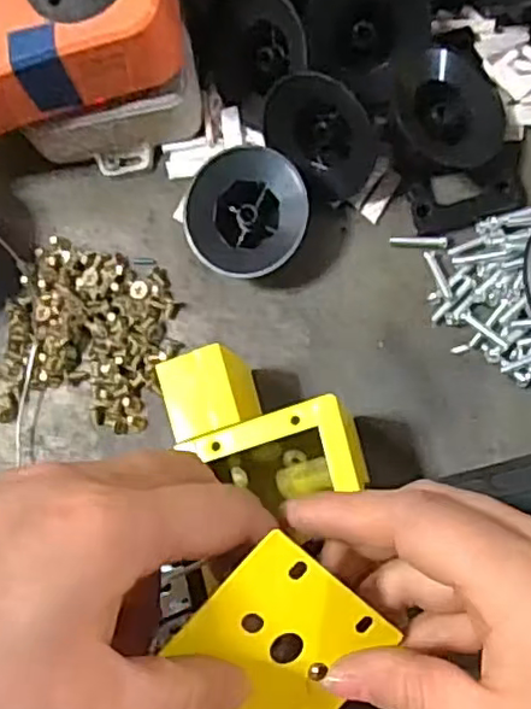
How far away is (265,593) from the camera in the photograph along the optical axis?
0.623 ft

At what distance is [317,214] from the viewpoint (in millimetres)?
312

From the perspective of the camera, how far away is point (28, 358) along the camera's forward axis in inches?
12.43

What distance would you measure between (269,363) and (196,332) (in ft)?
0.112

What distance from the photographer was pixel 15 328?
0.322 m

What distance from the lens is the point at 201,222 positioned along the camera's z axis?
0.298 metres

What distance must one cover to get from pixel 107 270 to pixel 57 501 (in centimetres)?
16.7

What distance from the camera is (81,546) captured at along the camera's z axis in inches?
6.27

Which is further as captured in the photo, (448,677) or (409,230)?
(409,230)

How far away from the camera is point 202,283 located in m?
0.314

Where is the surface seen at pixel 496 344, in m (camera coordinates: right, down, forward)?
(0.089, -0.003, 0.279)

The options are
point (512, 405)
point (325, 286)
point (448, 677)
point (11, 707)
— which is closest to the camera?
point (11, 707)

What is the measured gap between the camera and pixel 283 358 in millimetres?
299

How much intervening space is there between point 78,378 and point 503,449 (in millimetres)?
180

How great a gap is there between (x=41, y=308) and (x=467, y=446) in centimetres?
18.9

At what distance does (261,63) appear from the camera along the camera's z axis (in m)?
0.312

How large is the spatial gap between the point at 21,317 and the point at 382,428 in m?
0.164

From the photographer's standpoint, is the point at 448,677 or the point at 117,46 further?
the point at 117,46

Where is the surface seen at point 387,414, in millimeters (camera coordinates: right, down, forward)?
(49, 25, 285)

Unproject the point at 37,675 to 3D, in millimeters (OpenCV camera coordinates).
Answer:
(-49, 69, 145)

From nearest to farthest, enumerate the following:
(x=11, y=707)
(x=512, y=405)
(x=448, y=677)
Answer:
(x=11, y=707), (x=448, y=677), (x=512, y=405)

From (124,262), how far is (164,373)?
2.95 inches

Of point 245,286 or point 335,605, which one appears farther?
point 245,286
